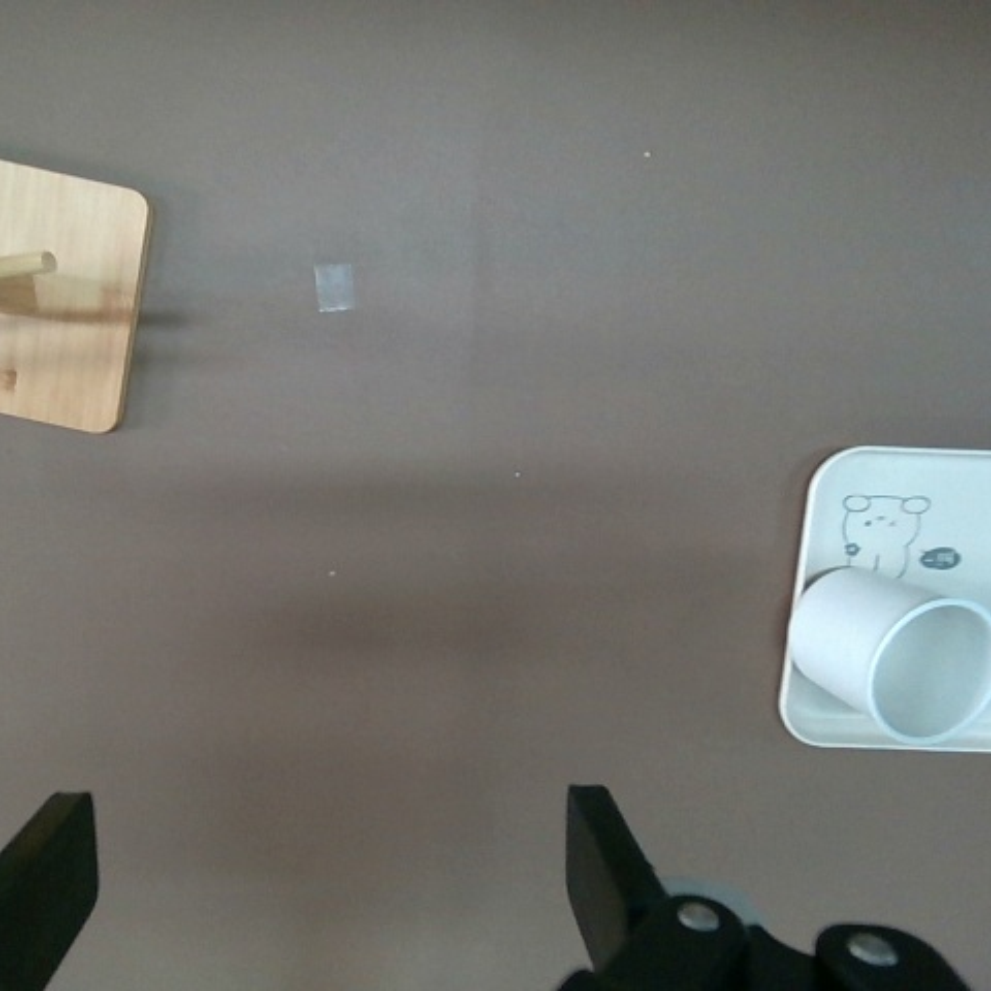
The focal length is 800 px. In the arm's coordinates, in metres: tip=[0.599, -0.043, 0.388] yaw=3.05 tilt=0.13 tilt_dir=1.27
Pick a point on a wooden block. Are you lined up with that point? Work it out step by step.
Wooden block: at (52, 370)
Where the gripper would land: (387, 472)
Offset right in the picture ≈ -0.222 m
Offset up in the picture ≈ 0.074 m
Picture right, in the arm's axes = (cos(yaw), sin(yaw)) = (cos(3.05), sin(3.05)) = (-0.996, 0.091)
Picture up, in the arm's axes = (-sin(yaw), cos(yaw)) = (-0.091, -0.996)
Move = offset right × picture right + offset up × picture up = -0.222 × (-0.996, 0.091) + 0.074 × (-0.091, -0.996) = (0.214, -0.094) m
New position = tip + move = (0.599, -0.043) + (0.214, -0.094) = (0.813, -0.137) m
Distance to move = √(0.214² + (-0.094)²) = 0.234 m
Lined up (within 0.02 m)? 0.234 ≥ 0.02, so no
